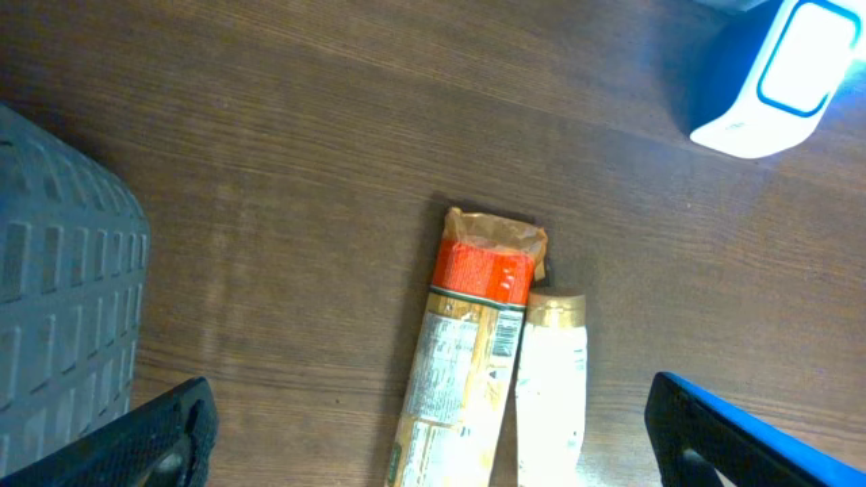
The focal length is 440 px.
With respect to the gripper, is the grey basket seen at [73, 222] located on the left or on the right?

left

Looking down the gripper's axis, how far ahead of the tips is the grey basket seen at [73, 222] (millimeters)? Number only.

101

